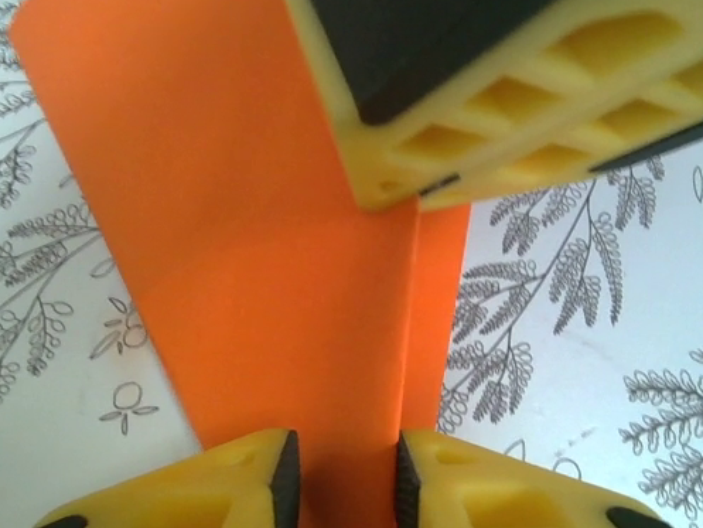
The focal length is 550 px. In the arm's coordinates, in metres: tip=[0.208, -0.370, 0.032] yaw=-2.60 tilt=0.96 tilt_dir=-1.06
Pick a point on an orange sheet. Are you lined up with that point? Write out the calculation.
Orange sheet: at (285, 300)
Going straight down, the gripper lands at: (344, 459)
Offset right in the picture ≈ -0.012 m
Offset up in the picture ≈ 0.031 m
Picture right, in the arm's axes = (cos(yaw), sin(yaw)) = (cos(-2.60), sin(-2.60)) = (-0.857, -0.516)
Picture up, in the arm's axes = (-sin(yaw), cos(yaw)) = (0.516, -0.857)
Move = offset right × picture right + offset up × picture up = -0.012 × (-0.857, -0.516) + 0.031 × (0.516, -0.857) = (0.026, -0.020) m
Target = tip + move = (0.208, -0.370) + (0.026, -0.020) = (0.234, -0.390) m
Length of the move = √(0.026² + (-0.020)²) = 0.033 m
Lined up (within 0.02 m)? 0.033 ≥ 0.02, so no
